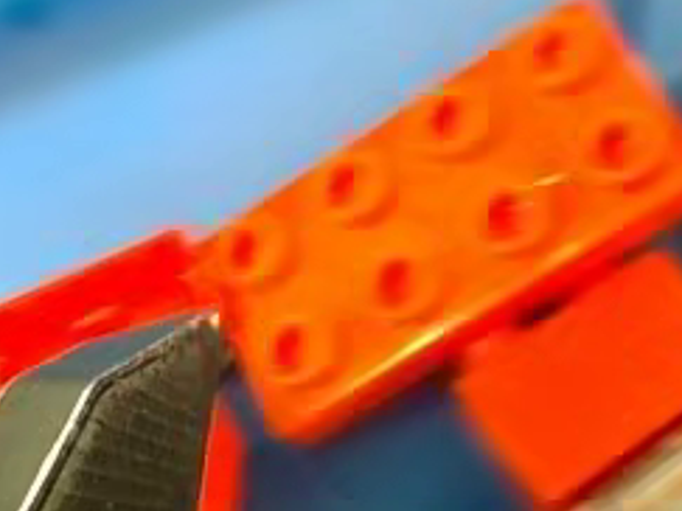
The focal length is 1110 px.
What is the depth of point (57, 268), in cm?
15.6
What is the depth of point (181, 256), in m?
0.14
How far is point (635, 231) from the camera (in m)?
0.14
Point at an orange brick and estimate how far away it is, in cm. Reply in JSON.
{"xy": [610, 380], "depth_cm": 14.0}
